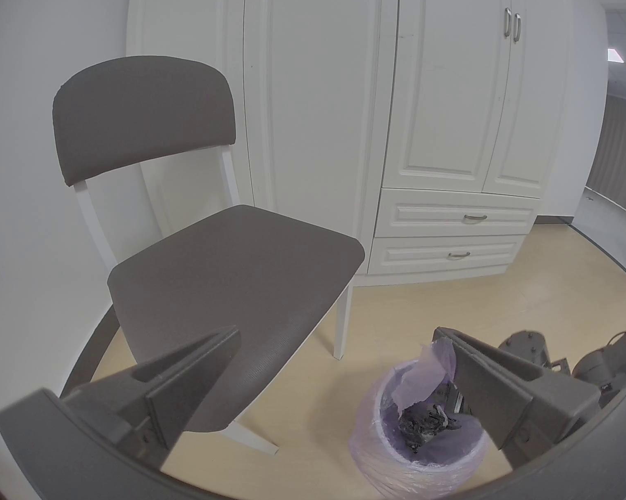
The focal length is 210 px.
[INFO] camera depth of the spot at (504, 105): 0.422 meters.
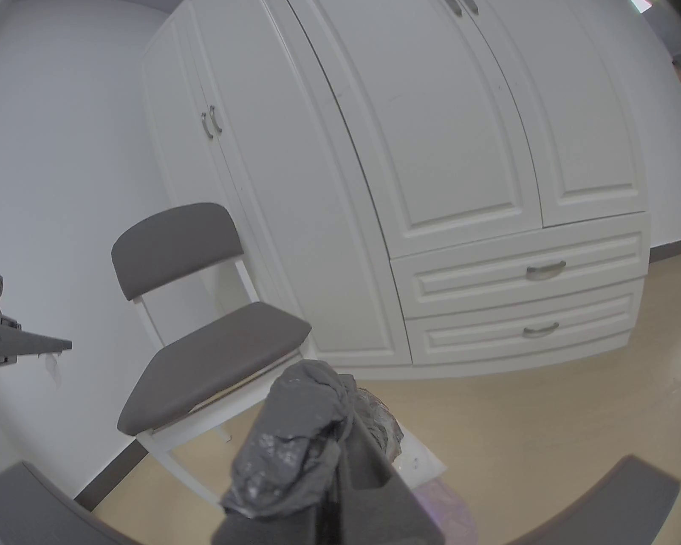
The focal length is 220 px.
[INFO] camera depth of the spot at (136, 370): 0.650 meters.
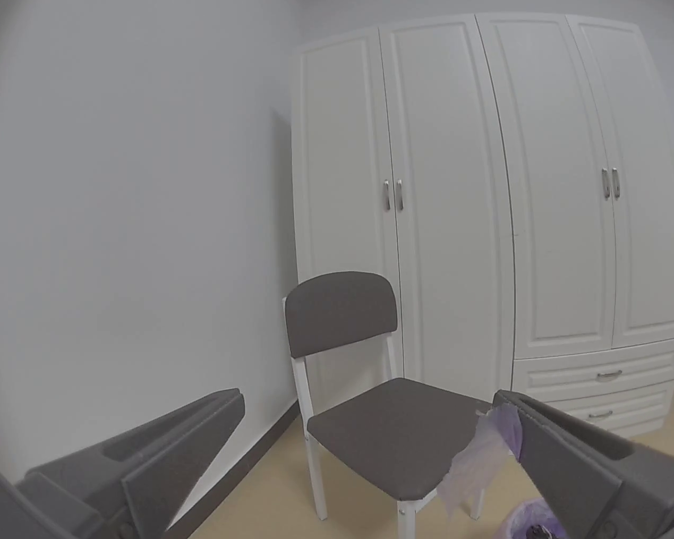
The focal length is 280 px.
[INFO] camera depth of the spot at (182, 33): 0.720 meters.
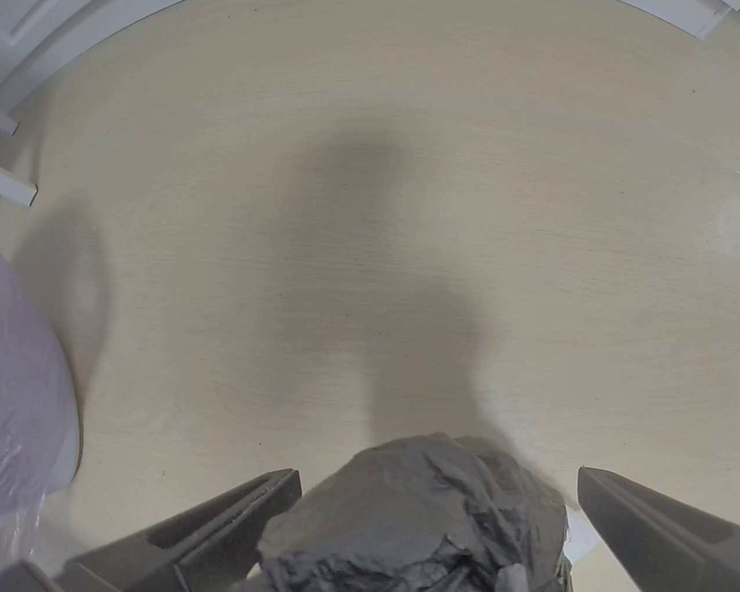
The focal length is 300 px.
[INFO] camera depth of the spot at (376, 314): 0.197 meters.
